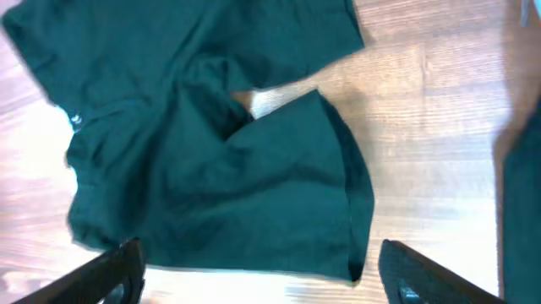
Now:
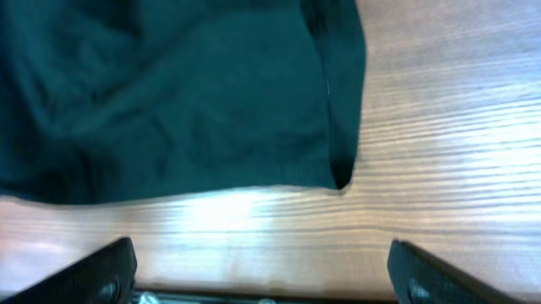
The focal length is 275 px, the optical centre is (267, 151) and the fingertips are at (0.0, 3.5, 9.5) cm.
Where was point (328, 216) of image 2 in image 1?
[342, 302]
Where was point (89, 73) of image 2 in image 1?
[205, 182]
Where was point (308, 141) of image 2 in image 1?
[334, 248]
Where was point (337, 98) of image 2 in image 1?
[356, 225]
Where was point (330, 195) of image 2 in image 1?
[345, 286]
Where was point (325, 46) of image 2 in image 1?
[351, 196]
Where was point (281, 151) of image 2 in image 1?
[316, 251]
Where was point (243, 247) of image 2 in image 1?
out of view
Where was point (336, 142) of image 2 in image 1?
[353, 251]
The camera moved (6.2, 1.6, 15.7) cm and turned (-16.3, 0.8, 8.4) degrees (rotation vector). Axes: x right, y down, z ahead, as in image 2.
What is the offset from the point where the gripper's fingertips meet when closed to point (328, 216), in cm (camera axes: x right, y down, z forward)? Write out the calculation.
In image 1: (342, 302)
Lens distortion: small
With the camera's turn undone = (342, 302) rotated by (16.3, -0.8, -8.4) degrees = (345, 201)
Parallax in x = 345 - 328 = 17 px
Pixels from centre = 345 - 267 = 78 px
Depth = (focal length · move right - pixels from centre · move ahead) / parallax = (275 · 6.2 - 78 · 15.7) / 17 = (1705 - 1224.6) / 17 = 480.4 / 17 = 28.3 cm
Right of the camera = (x - centre x) · depth / focal length = (328 - 267) · 28.3 / 275 = 6.3 cm
Down from the camera = (y - centre y) · depth / focal length = (216 - 151) · 28.3 / 275 = 6.7 cm
Offset = (right, down, depth) - fingertips = (6.3, 6.7, 28.3) - (0.0, 3.5, 9.5) = (6.3, 3.2, 18.8) cm
If I closed now, would that point be between the fingertips? no
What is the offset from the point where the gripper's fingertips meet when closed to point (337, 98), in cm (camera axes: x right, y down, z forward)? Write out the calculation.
In image 1: (356, 225)
Lens distortion: small
With the camera's turn undone = (356, 225) rotated by (16.3, -0.8, -8.4) degrees = (353, 132)
Parallax in y = 132 - 98 = 34 px
Pixels from centre = 132 - 151 = -19 px
Depth = (focal length · move down - pixels from centre · move ahead) / parallax = (275 · 1.6 - (-19) · 15.7) / 34 = (440 - (-298.3)) / 34 = 738.3 / 34 = 21.7 cm
Right of the camera = (x - centre x) · depth / focal length = (337 - 267) · 21.7 / 275 = 5.5 cm
Down from the camera = (y - centre y) · depth / focal length = (98 - 151) · 21.7 / 275 = -4.2 cm
Offset = (right, down, depth) - fingertips = (5.5, -4.2, 21.7) - (0.0, 3.5, 9.5) = (5.5, -7.7, 12.2) cm
If I closed now, would that point be between the fingertips? no
